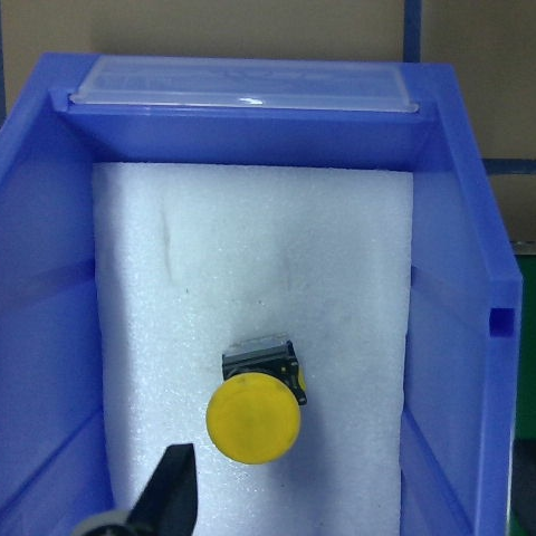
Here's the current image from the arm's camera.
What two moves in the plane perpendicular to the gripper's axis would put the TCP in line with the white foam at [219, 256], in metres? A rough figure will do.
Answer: The gripper should go 0.06 metres left and 0.05 metres up.
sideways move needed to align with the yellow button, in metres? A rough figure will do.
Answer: Around 0.04 metres left.
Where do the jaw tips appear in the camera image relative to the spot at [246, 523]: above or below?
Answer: The jaw tips appear above the spot at [246, 523] in the camera image.
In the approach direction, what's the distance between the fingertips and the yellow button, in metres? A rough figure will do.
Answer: 0.05 metres from the fingertips.
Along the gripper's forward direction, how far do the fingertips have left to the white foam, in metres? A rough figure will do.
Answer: Roughly 0.12 metres.
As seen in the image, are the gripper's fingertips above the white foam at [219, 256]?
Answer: No.
